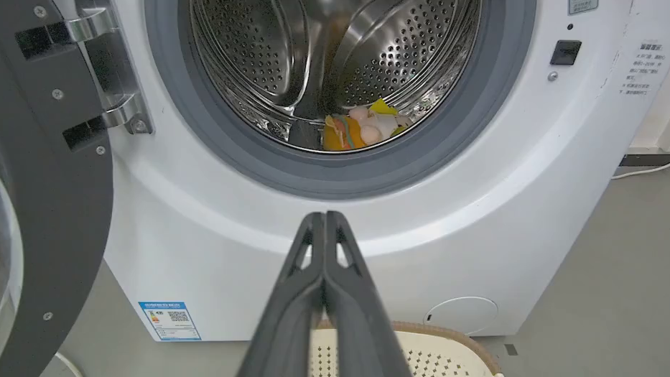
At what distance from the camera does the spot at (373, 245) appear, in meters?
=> 0.459
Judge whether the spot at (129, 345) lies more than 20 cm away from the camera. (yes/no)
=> Yes
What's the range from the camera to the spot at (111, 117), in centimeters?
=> 33.5
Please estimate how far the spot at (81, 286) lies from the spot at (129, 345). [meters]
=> 0.347
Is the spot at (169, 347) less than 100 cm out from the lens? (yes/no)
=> Yes
